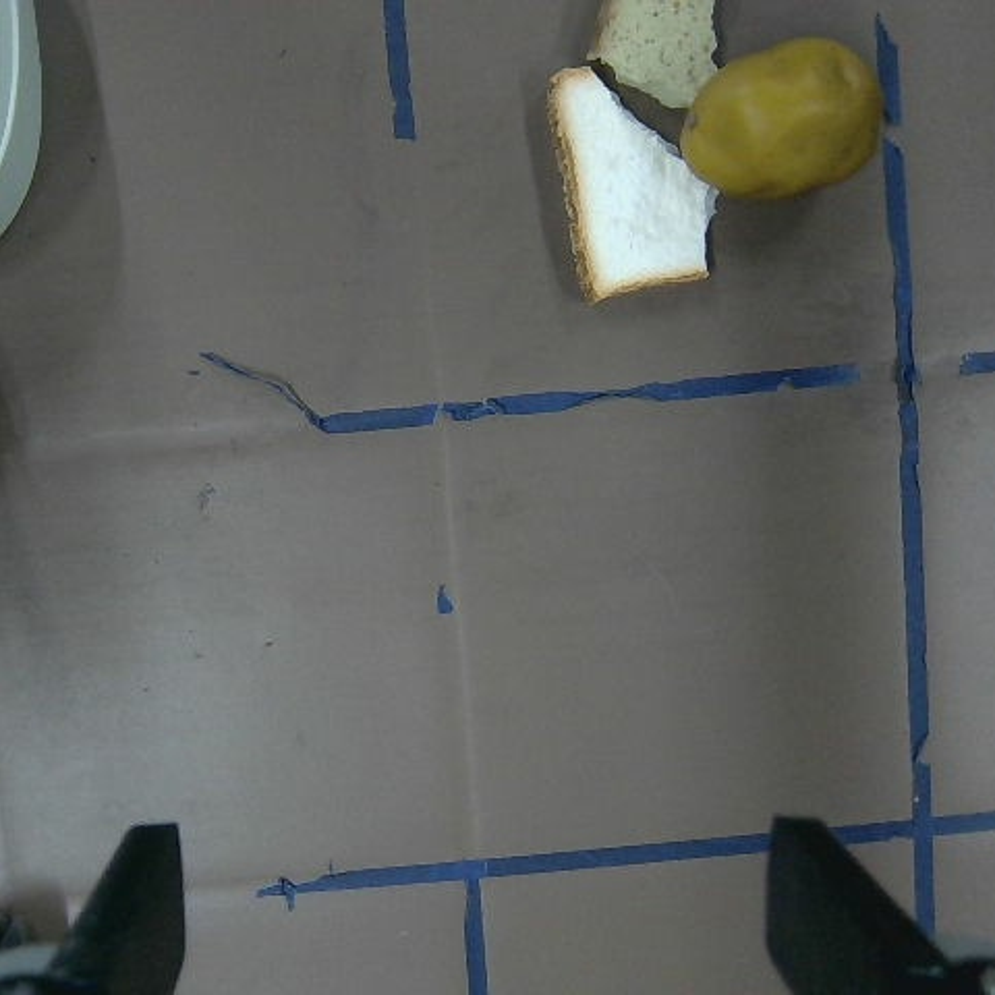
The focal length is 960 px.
**distance from camera to the yellow-brown potato at (784, 117) in cm?**
41.3 cm

**Tell me how to nudge the arm so it's aiming right at the yellow-brown potato at (784, 117). [cm]**
15.2 cm to the right, 19.2 cm up

